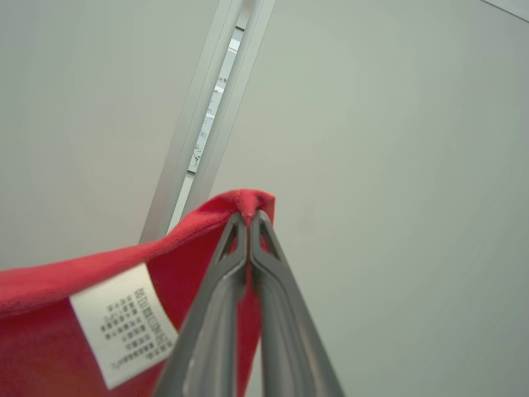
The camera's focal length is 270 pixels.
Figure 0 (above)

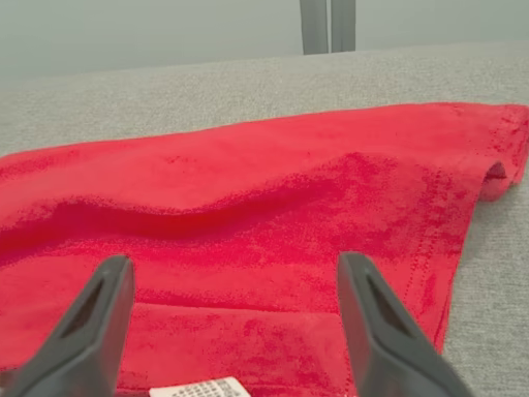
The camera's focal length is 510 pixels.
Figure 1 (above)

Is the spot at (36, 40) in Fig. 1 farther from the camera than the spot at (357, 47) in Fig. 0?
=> Yes
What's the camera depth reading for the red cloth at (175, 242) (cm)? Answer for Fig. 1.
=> 24.4
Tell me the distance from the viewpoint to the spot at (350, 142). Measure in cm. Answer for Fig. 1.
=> 27.3
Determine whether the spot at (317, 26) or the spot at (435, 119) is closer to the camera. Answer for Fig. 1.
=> spot at (435, 119)
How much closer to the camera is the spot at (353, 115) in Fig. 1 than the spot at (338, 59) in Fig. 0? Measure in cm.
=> 18.1
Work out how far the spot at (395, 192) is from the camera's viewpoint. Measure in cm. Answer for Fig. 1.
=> 23.6
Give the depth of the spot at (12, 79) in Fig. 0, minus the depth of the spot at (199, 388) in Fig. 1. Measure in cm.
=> 23.6
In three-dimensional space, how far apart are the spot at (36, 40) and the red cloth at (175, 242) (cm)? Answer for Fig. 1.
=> 67.8
